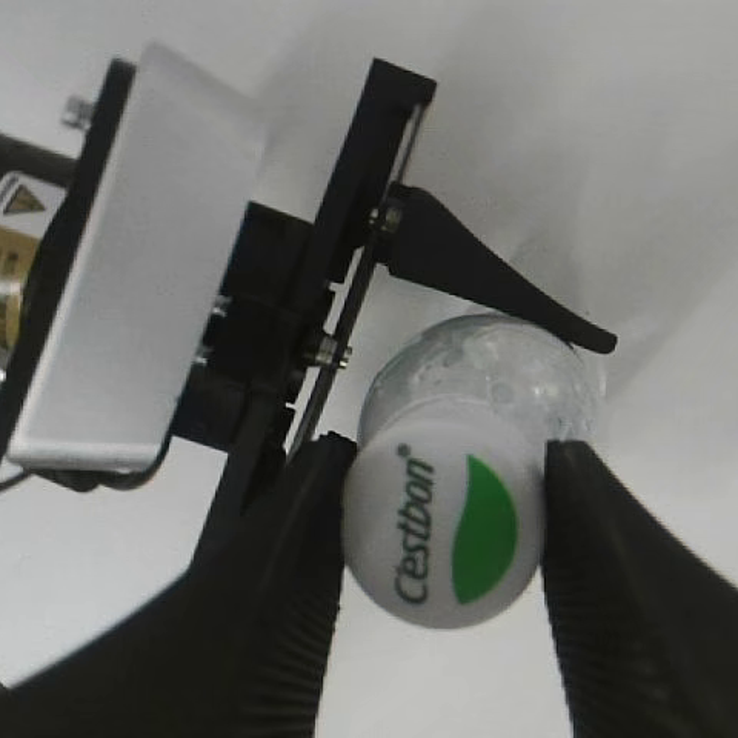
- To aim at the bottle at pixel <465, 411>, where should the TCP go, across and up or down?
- 3 mm right, then 11 mm up
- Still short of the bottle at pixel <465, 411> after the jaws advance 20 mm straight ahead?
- no
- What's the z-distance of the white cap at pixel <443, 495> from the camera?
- 121 mm
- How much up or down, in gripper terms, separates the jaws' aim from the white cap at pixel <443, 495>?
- 1 mm up
